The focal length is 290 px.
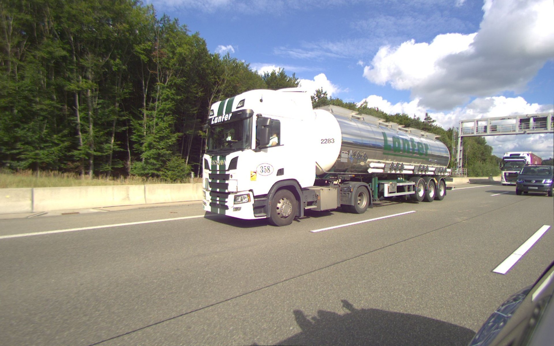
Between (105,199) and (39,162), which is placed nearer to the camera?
(105,199)

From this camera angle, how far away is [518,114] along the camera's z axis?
4363 cm

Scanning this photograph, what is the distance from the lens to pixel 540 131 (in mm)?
42717

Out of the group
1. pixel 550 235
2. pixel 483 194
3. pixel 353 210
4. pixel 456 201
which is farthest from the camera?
pixel 483 194

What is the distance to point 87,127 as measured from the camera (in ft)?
96.8

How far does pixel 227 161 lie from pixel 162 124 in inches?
1148

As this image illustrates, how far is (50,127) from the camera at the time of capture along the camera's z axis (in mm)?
28997

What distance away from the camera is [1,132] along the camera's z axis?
25884mm

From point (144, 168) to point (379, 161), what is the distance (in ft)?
97.7

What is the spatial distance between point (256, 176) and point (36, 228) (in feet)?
18.3

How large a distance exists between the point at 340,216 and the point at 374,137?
3.48m

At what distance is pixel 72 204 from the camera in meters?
10.1

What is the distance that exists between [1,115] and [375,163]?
1478 inches

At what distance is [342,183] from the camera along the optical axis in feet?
37.3

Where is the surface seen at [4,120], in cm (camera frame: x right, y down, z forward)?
(-2452, -436, 2615)

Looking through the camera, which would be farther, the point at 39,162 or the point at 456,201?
the point at 39,162

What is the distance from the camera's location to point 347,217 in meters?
9.16

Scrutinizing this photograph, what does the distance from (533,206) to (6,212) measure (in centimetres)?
1983

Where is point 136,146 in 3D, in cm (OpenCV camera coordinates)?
(-1705, -279, 3562)

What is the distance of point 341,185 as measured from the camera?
1081 centimetres

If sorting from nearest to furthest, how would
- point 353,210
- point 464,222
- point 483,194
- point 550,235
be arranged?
point 550,235
point 464,222
point 353,210
point 483,194

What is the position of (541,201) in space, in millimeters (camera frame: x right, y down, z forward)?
(13235, 1531, 14118)

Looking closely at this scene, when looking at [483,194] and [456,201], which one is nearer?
[456,201]
